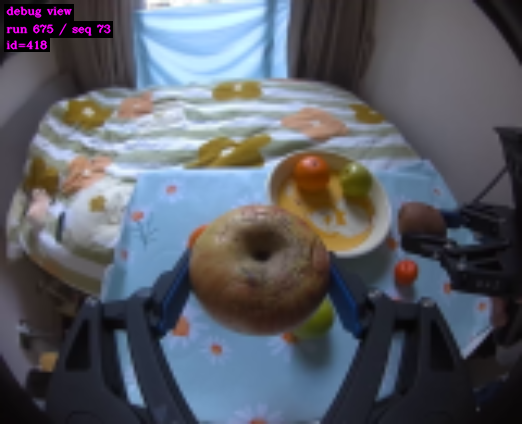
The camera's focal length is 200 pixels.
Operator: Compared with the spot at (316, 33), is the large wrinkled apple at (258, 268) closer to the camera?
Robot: Yep.
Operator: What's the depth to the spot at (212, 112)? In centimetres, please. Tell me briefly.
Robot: 82.2 centimetres or so.
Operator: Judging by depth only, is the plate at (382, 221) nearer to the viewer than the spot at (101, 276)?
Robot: Yep.
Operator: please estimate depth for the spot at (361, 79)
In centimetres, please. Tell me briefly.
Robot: 115.1 centimetres from the camera.
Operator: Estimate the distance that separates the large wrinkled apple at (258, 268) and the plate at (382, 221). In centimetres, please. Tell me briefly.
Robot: ~26.0 centimetres
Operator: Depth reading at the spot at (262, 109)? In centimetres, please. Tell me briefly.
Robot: Around 84.3 centimetres.
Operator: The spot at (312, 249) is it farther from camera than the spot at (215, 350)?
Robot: Nope.
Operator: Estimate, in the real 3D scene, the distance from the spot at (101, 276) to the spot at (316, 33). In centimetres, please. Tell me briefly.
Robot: ~169.0 centimetres
